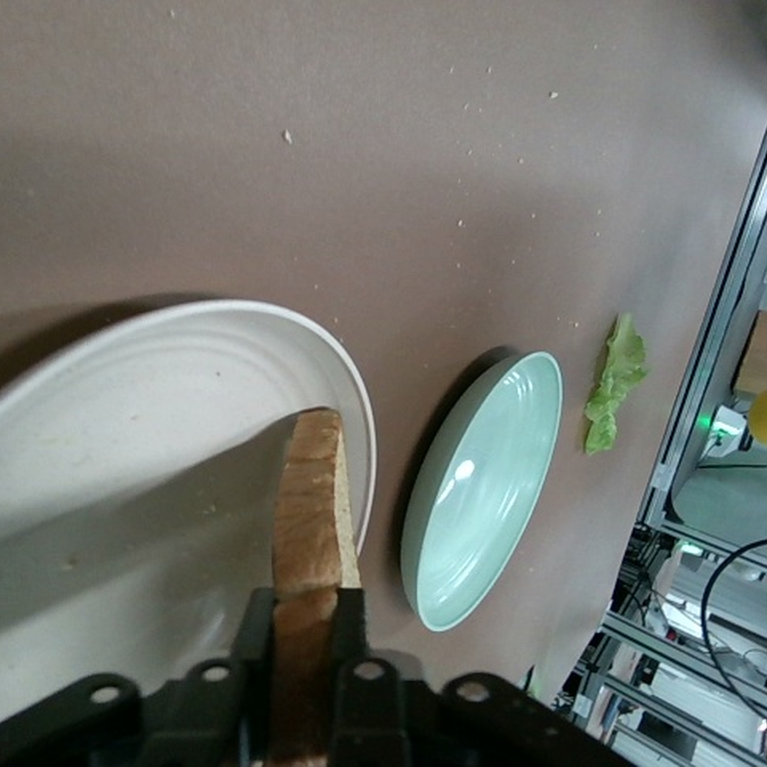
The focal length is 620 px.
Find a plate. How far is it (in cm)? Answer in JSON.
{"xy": [480, 478], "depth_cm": 45.7}
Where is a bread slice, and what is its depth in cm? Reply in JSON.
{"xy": [313, 534], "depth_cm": 16.4}
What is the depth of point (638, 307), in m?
0.745
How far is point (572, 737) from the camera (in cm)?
9.7
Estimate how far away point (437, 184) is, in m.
0.296
